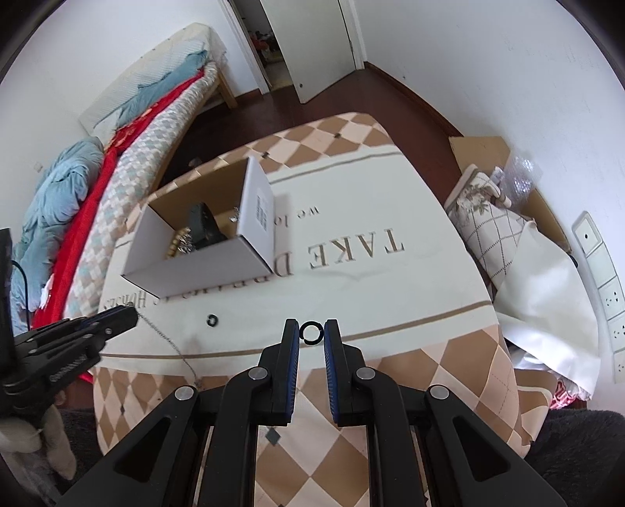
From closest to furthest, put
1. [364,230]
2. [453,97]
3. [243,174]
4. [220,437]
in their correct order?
[220,437], [364,230], [243,174], [453,97]

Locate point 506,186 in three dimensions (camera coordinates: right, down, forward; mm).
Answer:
(579, -232, 507)

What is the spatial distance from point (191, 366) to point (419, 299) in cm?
24.2

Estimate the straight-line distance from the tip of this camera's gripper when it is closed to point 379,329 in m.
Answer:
0.091

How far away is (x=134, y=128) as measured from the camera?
3.004 feet

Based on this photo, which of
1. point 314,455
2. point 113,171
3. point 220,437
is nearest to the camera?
point 220,437

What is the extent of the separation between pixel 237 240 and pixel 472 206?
0.562m

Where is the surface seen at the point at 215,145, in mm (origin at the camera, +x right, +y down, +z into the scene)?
(-650, -815, 1406)

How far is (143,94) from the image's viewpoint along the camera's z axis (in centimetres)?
115.1

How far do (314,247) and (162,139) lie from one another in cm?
85.3

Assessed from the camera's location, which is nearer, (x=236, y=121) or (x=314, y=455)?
(x=314, y=455)

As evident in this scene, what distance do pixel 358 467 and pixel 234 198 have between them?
33.2 cm

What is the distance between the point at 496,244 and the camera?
1.406 ft

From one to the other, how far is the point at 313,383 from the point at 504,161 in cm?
78.2

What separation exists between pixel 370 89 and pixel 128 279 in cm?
175.5

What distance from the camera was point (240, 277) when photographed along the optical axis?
0.250 m

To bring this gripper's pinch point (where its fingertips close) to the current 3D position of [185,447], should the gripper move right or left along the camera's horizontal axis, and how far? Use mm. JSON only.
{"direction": "left", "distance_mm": 36}

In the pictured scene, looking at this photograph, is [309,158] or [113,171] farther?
[113,171]

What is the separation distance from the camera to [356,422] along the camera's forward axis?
0.066 meters

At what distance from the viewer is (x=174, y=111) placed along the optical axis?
31.72 inches

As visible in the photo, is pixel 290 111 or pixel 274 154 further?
pixel 290 111

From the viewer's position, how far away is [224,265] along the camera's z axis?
8.84 inches

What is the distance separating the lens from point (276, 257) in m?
0.260

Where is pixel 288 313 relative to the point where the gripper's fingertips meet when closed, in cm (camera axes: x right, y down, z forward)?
(-2.3, 1.0, 9.7)

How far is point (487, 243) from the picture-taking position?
1.463 feet

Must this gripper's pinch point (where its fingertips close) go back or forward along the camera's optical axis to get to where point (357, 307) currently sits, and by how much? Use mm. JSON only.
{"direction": "forward", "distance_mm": 82}

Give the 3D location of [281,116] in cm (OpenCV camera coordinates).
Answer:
(-19.2, -97.0, 135.3)
